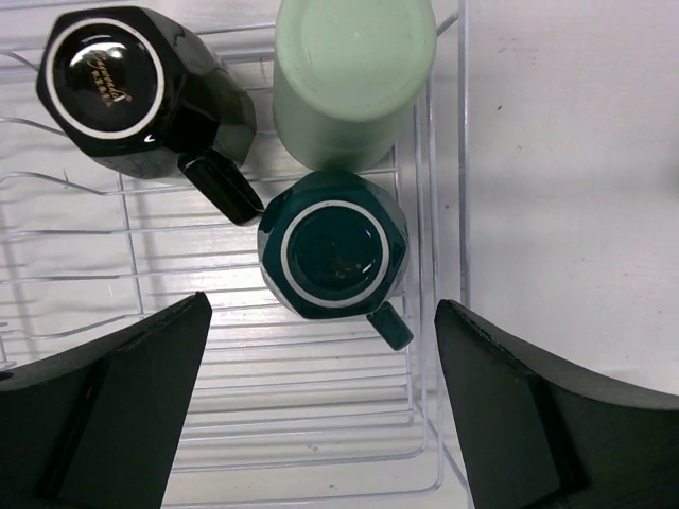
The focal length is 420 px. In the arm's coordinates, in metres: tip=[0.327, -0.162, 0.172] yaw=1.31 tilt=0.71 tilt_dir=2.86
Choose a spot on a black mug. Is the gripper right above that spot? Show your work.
Black mug: at (118, 89)
Spot straight below the gripper: (323, 285)
Offset right in the picture ≈ -0.086 m
Offset up in the picture ≈ 0.082 m
Picture right, in the arm's axes = (cos(yaw), sin(yaw)) = (cos(1.31), sin(1.31)) = (0.258, 0.966)
Picture up, in the arm's axes = (-sin(yaw), cos(yaw)) = (-0.966, 0.258)
Move = offset right × picture right + offset up × picture up = -0.086 × (0.258, 0.966) + 0.082 × (-0.966, 0.258) = (-0.101, -0.062) m
Goal = tip + move = (0.327, -0.162) + (-0.101, -0.062) = (0.226, -0.224) m
Distance to move = √((-0.101)² + (-0.062)²) = 0.119 m
Lined up (within 0.02 m)? 0.119 ≥ 0.02, so no
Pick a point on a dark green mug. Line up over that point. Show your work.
Dark green mug: at (334, 260)
Spot straight below the gripper: (323, 285)
Offset right in the picture ≈ 0.004 m
Offset up in the picture ≈ 0.011 m
Picture right, in the arm's axes = (cos(yaw), sin(yaw)) = (cos(1.31), sin(1.31)) = (0.258, 0.966)
Picture up, in the arm's axes = (-sin(yaw), cos(yaw)) = (-0.966, 0.258)
Move = offset right × picture right + offset up × picture up = 0.004 × (0.258, 0.966) + 0.011 × (-0.966, 0.258) = (-0.010, 0.007) m
Goal = tip + move = (0.327, -0.162) + (-0.010, 0.007) = (0.317, -0.155) m
Distance to move = √((-0.010)² + 0.007²) = 0.012 m
Lined up to begin with (within 0.02 m)? 0.012 < 0.02, so yes
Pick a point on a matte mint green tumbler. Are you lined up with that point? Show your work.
Matte mint green tumbler: at (355, 64)
Spot straight below the gripper: (323, 285)
Offset right in the picture ≈ 0.012 m
Offset up in the picture ≈ 0.087 m
Picture right, in the arm's axes = (cos(yaw), sin(yaw)) = (cos(1.31), sin(1.31)) = (0.258, 0.966)
Picture up, in the arm's axes = (-sin(yaw), cos(yaw)) = (-0.966, 0.258)
Move = offset right × picture right + offset up × picture up = 0.012 × (0.258, 0.966) + 0.087 × (-0.966, 0.258) = (-0.081, 0.034) m
Goal = tip + move = (0.327, -0.162) + (-0.081, 0.034) = (0.246, -0.128) m
Distance to move = √((-0.081)² + 0.034²) = 0.088 m
Lined up (within 0.02 m)? 0.088 ≥ 0.02, so no
